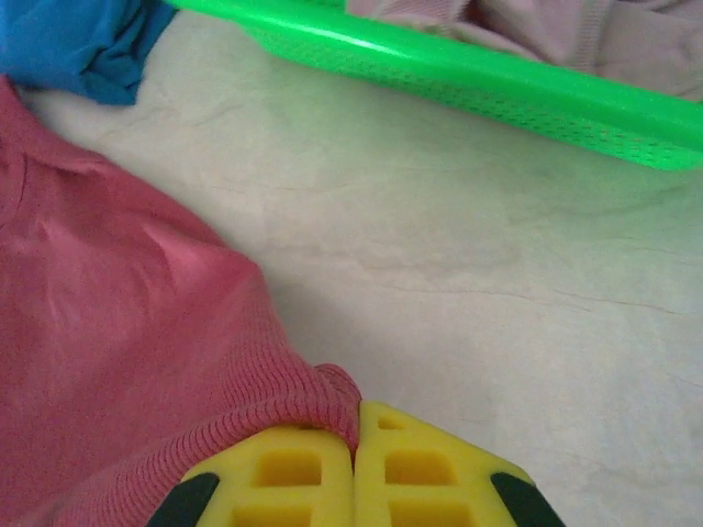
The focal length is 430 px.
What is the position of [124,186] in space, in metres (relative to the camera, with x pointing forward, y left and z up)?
(0.301, 0.155, 0.055)

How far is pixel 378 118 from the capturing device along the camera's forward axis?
28.2cm

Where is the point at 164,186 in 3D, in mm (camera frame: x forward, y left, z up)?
(309, 131, 57)

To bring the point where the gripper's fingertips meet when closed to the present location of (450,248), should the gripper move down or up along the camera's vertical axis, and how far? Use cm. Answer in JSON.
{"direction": "up", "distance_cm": 4.5}

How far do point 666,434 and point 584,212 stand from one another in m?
0.120

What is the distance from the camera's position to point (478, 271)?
0.817 feet

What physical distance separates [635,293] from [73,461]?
0.336m

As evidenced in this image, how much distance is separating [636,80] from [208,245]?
265 millimetres

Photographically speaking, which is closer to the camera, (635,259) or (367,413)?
(367,413)

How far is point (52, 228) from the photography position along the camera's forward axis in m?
0.306

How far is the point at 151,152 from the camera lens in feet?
1.043

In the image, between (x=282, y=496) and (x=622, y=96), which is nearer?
(x=282, y=496)

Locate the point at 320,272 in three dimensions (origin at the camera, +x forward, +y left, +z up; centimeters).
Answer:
(27.0, 1.6, -0.5)

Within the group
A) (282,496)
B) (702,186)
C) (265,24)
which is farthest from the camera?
(702,186)

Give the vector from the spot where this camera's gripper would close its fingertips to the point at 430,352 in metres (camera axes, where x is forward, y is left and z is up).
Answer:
(0.153, -0.046, -0.015)

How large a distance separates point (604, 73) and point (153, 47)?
319mm

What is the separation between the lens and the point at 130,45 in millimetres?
320

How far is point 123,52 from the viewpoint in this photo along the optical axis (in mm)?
317

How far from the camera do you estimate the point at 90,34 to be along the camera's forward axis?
309mm

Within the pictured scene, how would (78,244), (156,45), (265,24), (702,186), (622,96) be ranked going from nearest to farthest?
(622,96) < (265,24) < (702,186) < (78,244) < (156,45)

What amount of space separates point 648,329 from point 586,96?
0.134m

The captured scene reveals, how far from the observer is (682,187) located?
23.3 centimetres

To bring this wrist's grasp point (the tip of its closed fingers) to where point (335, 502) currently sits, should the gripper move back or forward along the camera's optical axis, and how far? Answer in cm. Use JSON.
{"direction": "back", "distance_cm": 3.7}

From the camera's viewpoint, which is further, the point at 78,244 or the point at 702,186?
the point at 78,244

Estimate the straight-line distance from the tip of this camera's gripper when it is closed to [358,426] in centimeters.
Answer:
1.7

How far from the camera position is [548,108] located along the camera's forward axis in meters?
0.175

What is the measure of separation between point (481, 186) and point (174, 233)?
196mm
